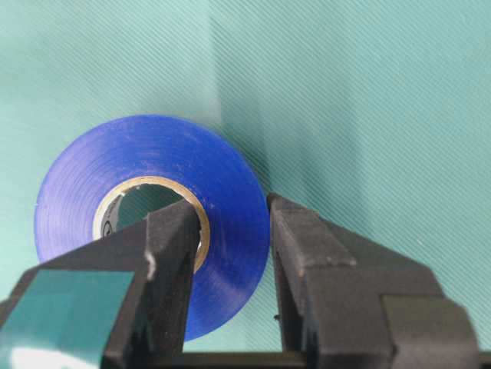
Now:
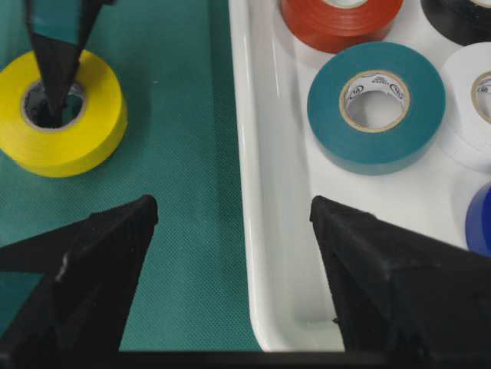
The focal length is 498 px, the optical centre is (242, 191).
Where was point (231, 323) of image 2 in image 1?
out of view
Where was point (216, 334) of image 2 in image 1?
out of view
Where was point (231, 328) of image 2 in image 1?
out of view
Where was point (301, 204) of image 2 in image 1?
out of view
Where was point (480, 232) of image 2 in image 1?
out of view
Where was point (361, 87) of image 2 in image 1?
out of view
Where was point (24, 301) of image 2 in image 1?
on the gripper
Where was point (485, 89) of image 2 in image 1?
out of view
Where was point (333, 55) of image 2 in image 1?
out of view
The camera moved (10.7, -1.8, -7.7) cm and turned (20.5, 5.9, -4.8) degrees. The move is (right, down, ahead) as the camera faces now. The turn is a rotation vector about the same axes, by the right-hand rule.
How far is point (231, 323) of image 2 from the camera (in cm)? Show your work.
In image 1: out of view, so can't triangulate
Estimated depth: about 25.9 cm
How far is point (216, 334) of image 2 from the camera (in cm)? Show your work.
In image 1: out of view, so can't triangulate
Estimated depth: about 25.7 cm
